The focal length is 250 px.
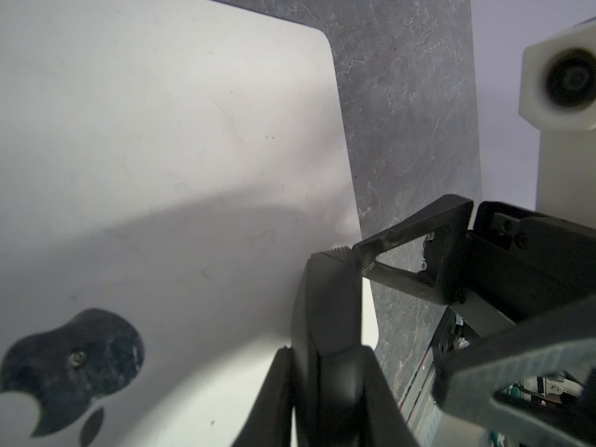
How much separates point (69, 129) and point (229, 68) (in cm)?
6.2

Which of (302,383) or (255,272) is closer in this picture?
(302,383)

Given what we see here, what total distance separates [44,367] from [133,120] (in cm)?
7.3

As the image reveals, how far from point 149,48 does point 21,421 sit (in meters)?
0.111

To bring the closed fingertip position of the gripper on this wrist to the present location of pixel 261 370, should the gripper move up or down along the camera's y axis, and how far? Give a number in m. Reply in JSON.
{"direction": "down", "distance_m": 0.018}

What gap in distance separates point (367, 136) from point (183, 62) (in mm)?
149

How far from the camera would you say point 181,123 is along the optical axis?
0.322 feet

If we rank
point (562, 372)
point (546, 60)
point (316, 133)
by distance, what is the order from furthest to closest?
point (316, 133) > point (546, 60) > point (562, 372)

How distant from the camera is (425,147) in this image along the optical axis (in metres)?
0.290

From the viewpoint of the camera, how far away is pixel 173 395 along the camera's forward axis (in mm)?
100

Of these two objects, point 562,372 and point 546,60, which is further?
point 546,60

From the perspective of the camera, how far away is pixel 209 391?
0.109 meters

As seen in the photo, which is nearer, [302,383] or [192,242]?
[302,383]

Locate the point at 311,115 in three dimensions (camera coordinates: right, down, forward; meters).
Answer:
(0.008, -0.059, 0.145)

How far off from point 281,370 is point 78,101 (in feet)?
0.315

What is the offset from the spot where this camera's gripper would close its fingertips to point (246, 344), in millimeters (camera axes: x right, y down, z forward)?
(-31, 3, 24)

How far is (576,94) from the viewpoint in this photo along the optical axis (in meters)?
0.078

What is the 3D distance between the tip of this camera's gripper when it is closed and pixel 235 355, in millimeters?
42

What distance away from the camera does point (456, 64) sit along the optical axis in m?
0.369

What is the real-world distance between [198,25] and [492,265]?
16.7 centimetres

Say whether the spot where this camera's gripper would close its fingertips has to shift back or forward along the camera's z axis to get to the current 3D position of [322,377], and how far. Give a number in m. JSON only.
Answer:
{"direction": "back", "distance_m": 0.034}

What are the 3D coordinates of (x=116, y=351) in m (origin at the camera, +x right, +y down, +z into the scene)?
(-0.059, 0.039, 0.088)

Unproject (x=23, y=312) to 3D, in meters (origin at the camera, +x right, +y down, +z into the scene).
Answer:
(-0.074, 0.023, 0.075)

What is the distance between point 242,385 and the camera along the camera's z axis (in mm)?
119

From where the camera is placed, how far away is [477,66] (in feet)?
1.490

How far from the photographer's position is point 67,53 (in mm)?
78

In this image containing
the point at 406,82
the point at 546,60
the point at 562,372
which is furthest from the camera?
the point at 406,82
